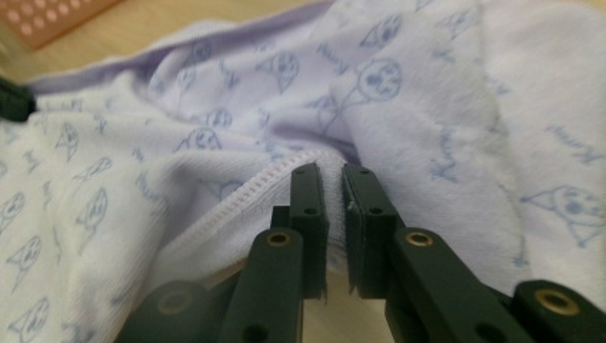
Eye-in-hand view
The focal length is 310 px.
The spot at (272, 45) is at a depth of 234 mm.
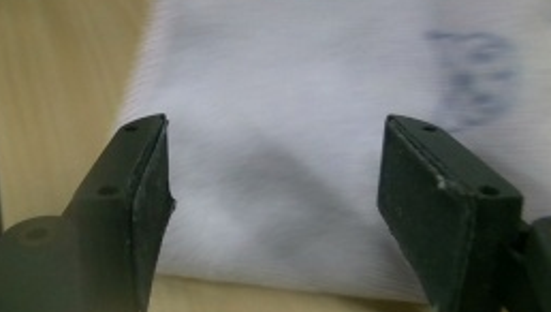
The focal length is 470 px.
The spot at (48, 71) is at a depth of 216 mm.
